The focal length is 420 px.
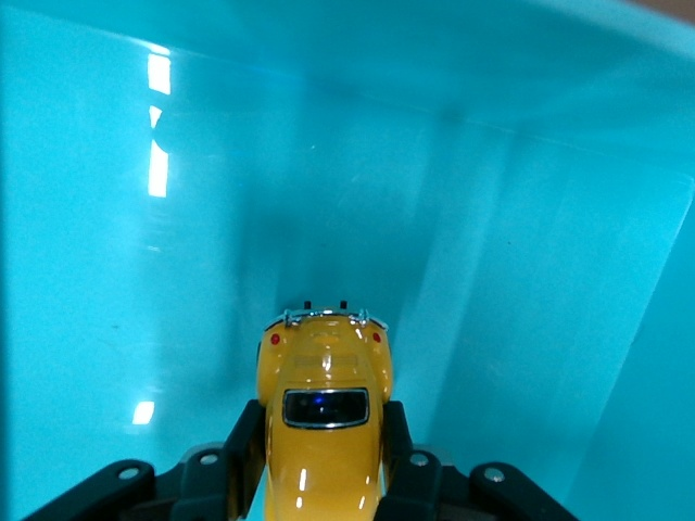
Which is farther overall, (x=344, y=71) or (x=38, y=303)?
(x=38, y=303)

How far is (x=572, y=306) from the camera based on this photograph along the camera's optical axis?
0.678 ft

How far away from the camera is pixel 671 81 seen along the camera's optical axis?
96 mm

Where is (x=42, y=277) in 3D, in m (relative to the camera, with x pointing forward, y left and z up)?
(0.151, 0.111, -0.004)

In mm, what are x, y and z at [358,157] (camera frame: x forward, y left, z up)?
(160, -3, 41)

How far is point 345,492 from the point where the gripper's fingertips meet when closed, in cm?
4.2

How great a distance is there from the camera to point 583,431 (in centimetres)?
23.6

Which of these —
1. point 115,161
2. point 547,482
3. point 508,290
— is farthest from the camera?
point 547,482

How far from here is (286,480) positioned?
0.122m

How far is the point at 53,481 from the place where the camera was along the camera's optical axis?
176 millimetres

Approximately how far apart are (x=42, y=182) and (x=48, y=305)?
4.5 centimetres

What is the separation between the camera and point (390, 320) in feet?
0.610

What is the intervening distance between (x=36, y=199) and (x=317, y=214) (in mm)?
97

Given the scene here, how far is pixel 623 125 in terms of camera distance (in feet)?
0.455

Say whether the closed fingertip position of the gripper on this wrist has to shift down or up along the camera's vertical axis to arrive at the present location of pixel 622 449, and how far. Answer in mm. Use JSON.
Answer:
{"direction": "down", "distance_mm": 37}

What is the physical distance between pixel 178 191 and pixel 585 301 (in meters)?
0.193

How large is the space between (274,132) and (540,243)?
126mm

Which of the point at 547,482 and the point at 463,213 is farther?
the point at 547,482

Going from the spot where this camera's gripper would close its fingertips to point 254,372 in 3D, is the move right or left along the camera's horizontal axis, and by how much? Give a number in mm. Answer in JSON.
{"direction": "left", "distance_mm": 31}

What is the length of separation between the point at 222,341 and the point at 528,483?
0.393ft

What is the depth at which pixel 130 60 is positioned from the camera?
0.135m

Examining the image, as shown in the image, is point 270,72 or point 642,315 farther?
point 642,315

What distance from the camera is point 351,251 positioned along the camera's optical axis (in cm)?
17.2

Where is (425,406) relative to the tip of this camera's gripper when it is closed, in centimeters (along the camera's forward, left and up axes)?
(3.7, -4.6, -0.6)

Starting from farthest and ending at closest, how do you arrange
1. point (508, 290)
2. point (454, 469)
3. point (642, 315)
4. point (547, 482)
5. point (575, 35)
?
point (547, 482) → point (642, 315) → point (508, 290) → point (454, 469) → point (575, 35)

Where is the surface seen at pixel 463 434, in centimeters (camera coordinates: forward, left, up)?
(21.4, -5.7, -8.7)

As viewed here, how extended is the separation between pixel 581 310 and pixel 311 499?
0.160 meters
